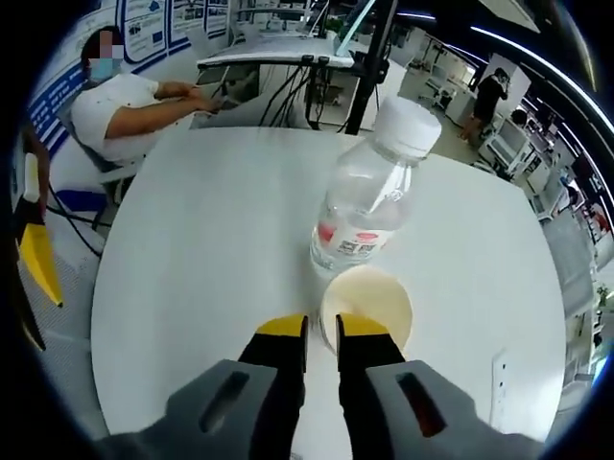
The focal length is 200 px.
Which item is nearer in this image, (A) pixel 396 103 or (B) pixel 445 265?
(A) pixel 396 103

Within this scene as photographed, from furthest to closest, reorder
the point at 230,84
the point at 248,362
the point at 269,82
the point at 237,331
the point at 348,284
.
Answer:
the point at 230,84 → the point at 269,82 → the point at 237,331 → the point at 348,284 → the point at 248,362

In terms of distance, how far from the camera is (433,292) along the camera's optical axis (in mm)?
220

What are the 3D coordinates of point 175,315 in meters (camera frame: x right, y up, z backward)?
(-0.146, -0.095, -0.153)

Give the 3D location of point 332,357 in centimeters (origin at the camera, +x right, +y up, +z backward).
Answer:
(1.4, -13.1, -16.5)

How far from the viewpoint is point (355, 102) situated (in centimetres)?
44.3

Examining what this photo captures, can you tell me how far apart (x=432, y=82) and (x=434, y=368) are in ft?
15.23

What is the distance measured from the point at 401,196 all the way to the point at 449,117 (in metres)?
4.36

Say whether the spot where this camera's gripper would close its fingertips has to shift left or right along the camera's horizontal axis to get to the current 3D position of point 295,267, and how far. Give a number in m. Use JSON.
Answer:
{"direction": "left", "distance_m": 0.034}

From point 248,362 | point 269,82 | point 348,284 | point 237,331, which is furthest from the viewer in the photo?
point 269,82

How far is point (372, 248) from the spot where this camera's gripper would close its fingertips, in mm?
48

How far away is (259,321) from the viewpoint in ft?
0.57

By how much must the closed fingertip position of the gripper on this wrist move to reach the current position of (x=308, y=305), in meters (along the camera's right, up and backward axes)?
(-0.021, -0.026, -0.064)

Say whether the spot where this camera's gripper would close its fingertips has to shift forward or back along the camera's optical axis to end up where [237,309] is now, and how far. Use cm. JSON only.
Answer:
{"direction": "forward", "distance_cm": 4.8}

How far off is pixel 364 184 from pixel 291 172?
0.20 metres

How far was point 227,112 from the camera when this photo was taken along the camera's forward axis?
62.7cm

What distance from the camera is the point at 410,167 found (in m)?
0.10

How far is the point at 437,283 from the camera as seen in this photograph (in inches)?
9.00

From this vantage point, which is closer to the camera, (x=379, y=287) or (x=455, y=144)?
(x=379, y=287)

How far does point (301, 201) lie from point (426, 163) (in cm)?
29.9

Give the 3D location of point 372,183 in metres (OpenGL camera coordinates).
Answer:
(0.029, 0.021, -0.104)

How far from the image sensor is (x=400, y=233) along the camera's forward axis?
0.26 m

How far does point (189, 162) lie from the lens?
265 mm

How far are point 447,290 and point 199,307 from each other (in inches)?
11.91

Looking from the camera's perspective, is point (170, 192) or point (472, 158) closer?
point (170, 192)

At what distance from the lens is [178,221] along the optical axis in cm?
21.0

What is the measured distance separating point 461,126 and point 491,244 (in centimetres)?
387.4
